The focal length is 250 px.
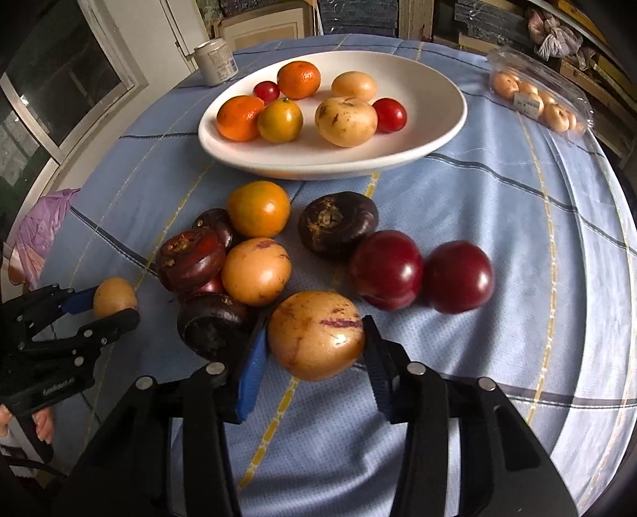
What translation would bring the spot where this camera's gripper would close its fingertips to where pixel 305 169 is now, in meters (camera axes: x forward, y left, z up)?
(0.003, 0.007, 0.089)

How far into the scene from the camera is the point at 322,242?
134mm

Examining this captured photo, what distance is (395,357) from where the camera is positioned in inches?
3.35

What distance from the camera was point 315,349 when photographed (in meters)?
0.09

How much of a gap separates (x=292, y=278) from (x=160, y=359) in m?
0.11

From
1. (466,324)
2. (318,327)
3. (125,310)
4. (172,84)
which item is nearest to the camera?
(318,327)

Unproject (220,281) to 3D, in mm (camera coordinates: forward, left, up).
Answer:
(126, 52, -11)

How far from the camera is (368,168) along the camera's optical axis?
13.0 cm

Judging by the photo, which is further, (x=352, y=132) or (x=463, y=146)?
(x=463, y=146)

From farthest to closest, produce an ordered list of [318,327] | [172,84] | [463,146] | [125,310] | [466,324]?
[172,84]
[463,146]
[125,310]
[466,324]
[318,327]

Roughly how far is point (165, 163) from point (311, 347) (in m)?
0.28

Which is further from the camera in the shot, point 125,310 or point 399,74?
point 399,74

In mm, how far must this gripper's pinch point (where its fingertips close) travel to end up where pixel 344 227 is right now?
57

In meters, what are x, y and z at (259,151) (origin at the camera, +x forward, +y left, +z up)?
(0.191, 0.047, 0.094)

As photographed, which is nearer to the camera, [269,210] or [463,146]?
[269,210]

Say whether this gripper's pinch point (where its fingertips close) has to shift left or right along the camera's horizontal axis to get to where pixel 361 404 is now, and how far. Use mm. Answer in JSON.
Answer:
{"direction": "right", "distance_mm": 23}

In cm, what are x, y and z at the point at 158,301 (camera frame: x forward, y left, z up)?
(15.9, 12.1, -3.1)

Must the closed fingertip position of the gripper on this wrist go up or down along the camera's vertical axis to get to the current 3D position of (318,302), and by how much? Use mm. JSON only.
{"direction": "up", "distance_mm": 19}

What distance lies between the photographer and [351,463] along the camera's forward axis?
9.6 cm

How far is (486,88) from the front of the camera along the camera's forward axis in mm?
216

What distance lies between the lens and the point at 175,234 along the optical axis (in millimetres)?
183

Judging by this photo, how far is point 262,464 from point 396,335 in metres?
0.11

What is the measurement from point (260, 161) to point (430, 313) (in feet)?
0.54

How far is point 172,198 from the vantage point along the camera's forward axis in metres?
0.20

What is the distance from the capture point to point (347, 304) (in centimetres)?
10.7

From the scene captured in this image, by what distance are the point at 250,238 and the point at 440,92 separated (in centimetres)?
22.7

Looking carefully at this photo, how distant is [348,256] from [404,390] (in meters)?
0.08
